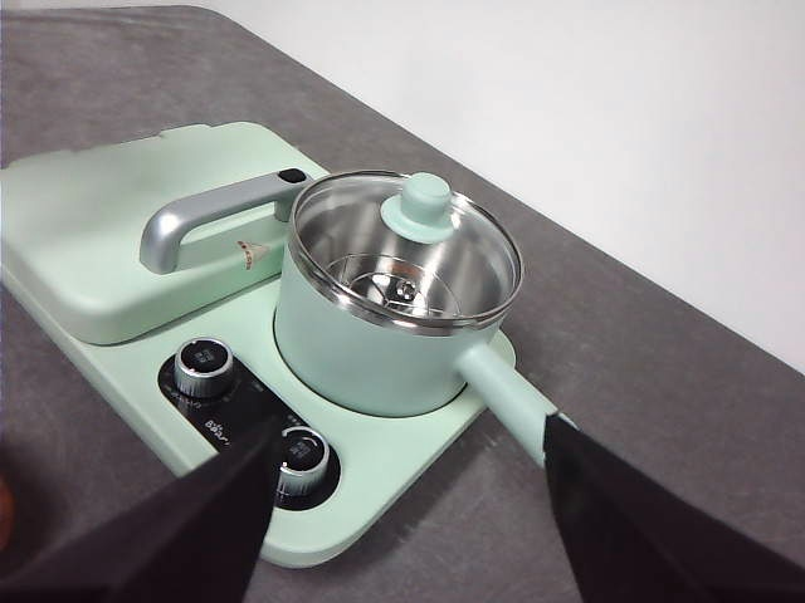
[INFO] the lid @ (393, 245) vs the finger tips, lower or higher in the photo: higher
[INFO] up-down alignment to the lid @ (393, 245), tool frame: down: 3.0 cm
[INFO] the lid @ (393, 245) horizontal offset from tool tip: left: 1.3 cm
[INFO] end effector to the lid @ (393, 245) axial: 25.6 cm
